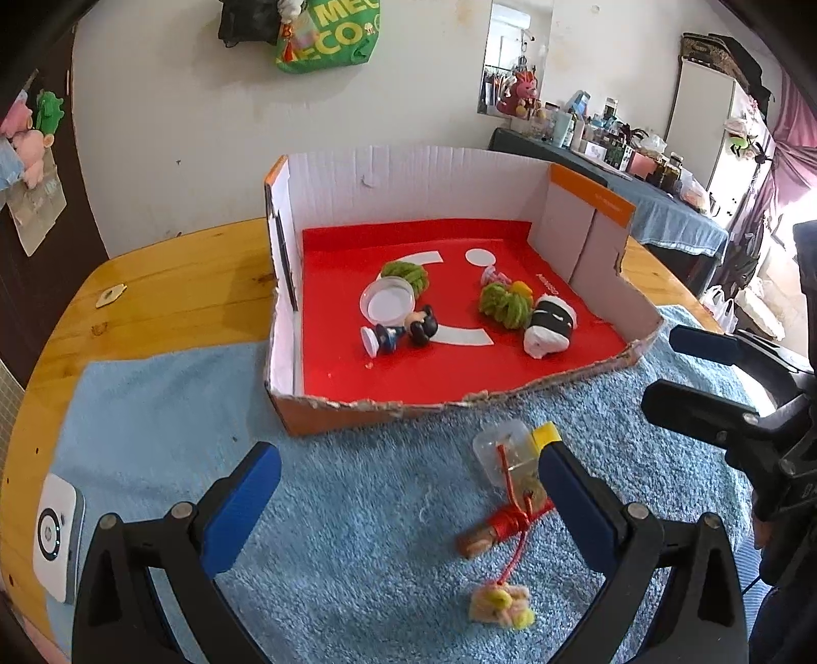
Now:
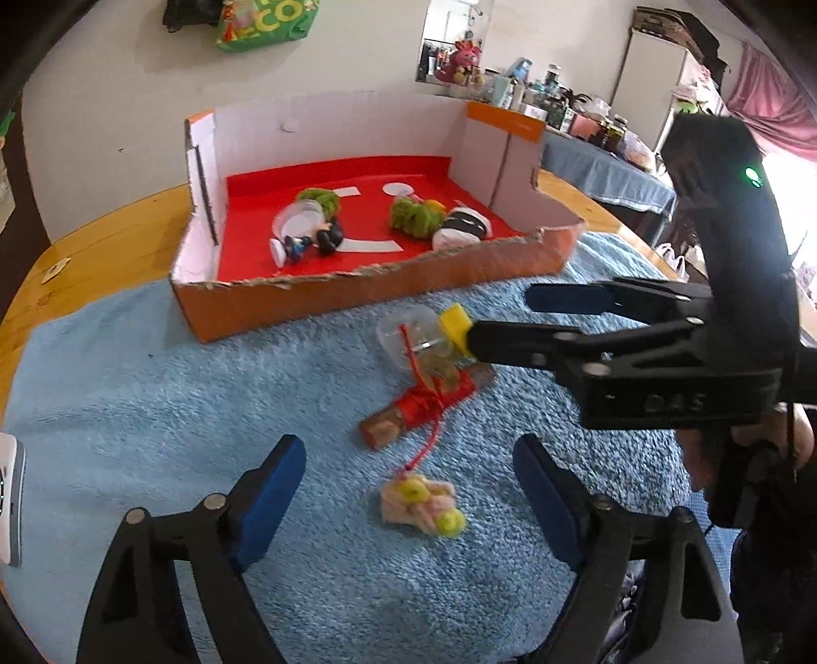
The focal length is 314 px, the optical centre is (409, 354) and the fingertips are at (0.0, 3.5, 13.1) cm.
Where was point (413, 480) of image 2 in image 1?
[500, 589]
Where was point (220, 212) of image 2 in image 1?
[297, 272]
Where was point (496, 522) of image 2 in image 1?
[555, 614]
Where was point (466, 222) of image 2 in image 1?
[556, 318]
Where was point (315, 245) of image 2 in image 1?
[407, 334]
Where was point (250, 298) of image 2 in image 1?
[354, 415]
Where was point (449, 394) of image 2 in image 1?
[536, 513]
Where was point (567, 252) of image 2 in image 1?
[645, 351]
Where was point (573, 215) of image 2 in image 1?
[653, 310]
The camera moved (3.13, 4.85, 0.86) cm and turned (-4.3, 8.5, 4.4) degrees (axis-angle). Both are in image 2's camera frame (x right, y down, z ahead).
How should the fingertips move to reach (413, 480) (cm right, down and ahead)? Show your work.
Match in image 1: (500, 589)
Lens distortion: too large to triangulate
Depth ≈ 11.5 cm
Right of the camera ≈ 0.1 cm
Down from the camera ≈ 4.9 cm
Offset = (right, down, depth) - fingertips = (0.1, 4.9, 11.5) - (0.0, 3.5, 13.1) = (0.1, 1.4, -1.6) cm
Between the fingers? yes
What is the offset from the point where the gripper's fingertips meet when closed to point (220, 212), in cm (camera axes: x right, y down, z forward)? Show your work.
Match in image 1: (297, 272)
Lens distortion: too large to triangulate
Depth ≈ 23.2 cm
Right of the camera ≈ -17.6 cm
Down from the camera ≈ -13.2 cm
Offset = (right, down, depth) - fingertips = (-17.6, -13.2, 23.2) - (0.0, 3.5, 13.1) = (-17.6, -16.7, 10.1) cm
Between the fingers? no
